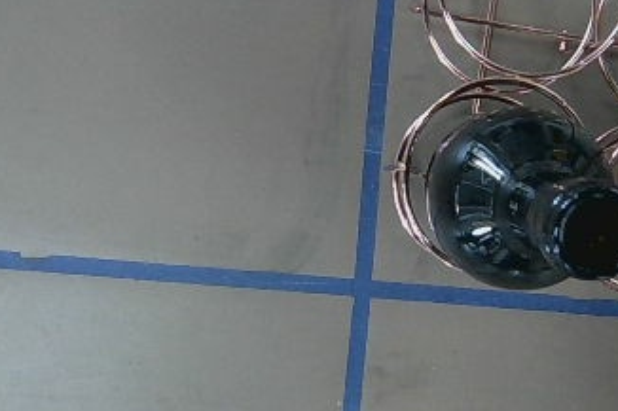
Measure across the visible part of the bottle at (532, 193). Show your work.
Actual span ≈ 6.8 cm
Endpoints: (520, 108), (546, 284)
Span in pixels = √((546 − 520)² + (284 − 108)²) = 178 px
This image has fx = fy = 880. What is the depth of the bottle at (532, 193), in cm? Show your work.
Depth = focal length × actual span / span in pixels = 880 × 6.8 / 178 = 33.6 cm
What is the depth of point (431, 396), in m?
0.498
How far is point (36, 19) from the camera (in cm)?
47.0
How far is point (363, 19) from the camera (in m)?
0.477
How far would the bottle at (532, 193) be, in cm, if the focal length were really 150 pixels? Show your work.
Depth = focal length × actual span / span in pixels = 150 × 6.8 / 178 = 5.7 cm
